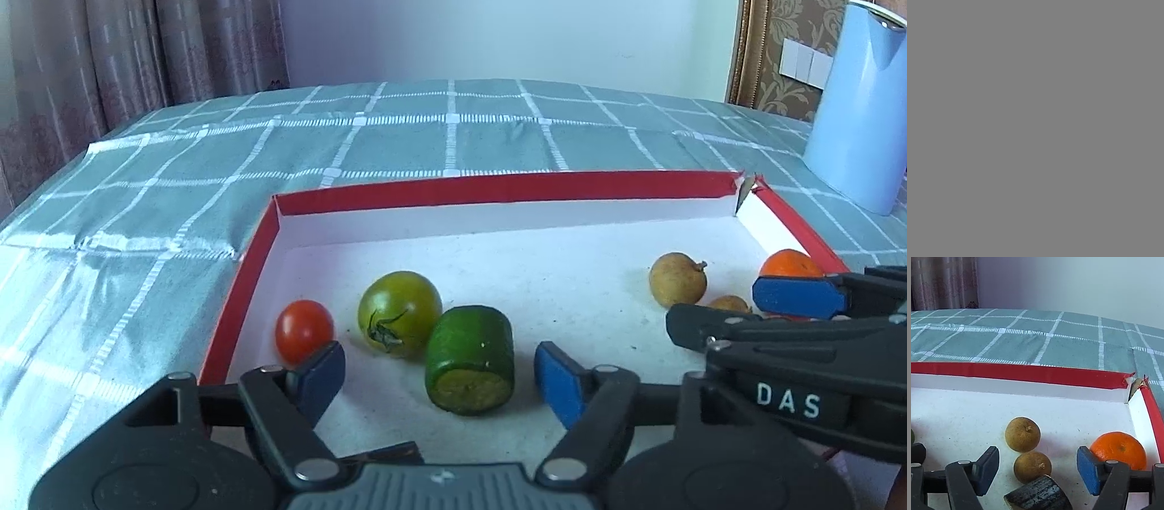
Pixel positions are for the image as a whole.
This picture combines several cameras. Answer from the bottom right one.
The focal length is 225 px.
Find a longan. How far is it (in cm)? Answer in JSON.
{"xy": [1032, 467], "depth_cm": 14.9}
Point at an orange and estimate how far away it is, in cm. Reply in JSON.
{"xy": [1119, 450], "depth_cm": 14.8}
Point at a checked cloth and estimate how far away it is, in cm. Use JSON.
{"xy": [1041, 339], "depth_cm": 38.2}
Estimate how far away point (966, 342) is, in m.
0.375
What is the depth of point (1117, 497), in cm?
6.6
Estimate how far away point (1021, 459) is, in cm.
15.7
